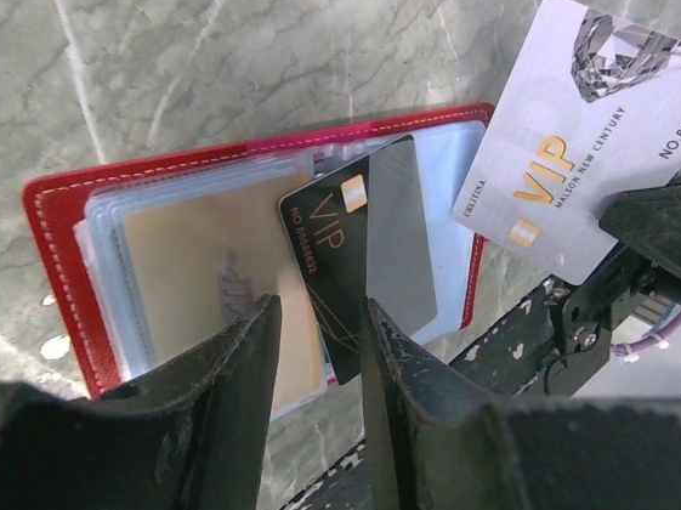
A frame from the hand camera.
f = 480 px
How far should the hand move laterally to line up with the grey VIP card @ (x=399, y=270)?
Right by 22 mm
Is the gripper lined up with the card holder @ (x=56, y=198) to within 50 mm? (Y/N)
N
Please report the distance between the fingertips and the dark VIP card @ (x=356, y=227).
29 mm
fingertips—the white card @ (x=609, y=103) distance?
97 mm
